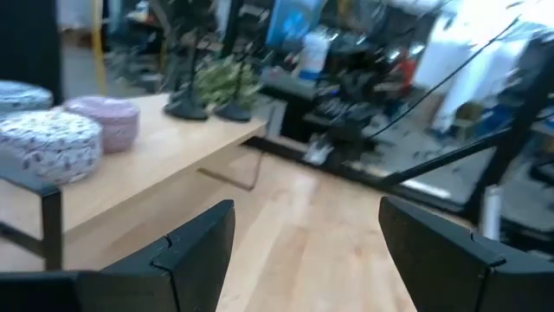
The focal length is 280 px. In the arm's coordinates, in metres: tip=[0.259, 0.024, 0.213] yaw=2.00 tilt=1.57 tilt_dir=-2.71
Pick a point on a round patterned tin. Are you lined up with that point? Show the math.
Round patterned tin: at (50, 139)
Spot straight below the gripper: below the image
Gap right in the image ≈ -0.156 m
Gap up in the image ≈ 0.077 m
Image right, in the arm's axes = (cos(yaw), sin(yaw)) = (cos(2.00), sin(2.00)) = (-0.416, 0.909)
Image up, in the arm's axes = (-sin(yaw), cos(yaw)) = (-0.909, -0.416)
Move = gap right × image right + gap up × image up = -0.156 × (-0.416, 0.909) + 0.077 × (-0.909, -0.416) = (-0.005, -0.174) m
New position = tip + move = (0.259, 0.024) + (-0.005, -0.174) = (0.254, -0.150) m
Length of the move = √((-0.005)² + (-0.174)²) = 0.174 m
Lined up (within 0.02 m)? 0.174 ≥ 0.02, so no
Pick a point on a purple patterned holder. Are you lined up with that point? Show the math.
Purple patterned holder: at (116, 113)
Spot straight below the gripper: below the image
Gap right in the image ≈ -0.156 m
Gap up in the image ≈ 0.155 m
Image right, in the arm's axes = (cos(yaw), sin(yaw)) = (cos(2.00), sin(2.00)) = (-0.416, 0.909)
Image up, in the arm's axes = (-sin(yaw), cos(yaw)) = (-0.909, -0.416)
Move = gap right × image right + gap up × image up = -0.156 × (-0.416, 0.909) + 0.155 × (-0.909, -0.416) = (-0.076, -0.206) m
New position = tip + move = (0.259, 0.024) + (-0.076, -0.206) = (0.183, -0.182) m
Length of the move = √((-0.076)² + (-0.206)²) = 0.220 m
Lined up (within 0.02 m)? 0.220 ≥ 0.02, so no
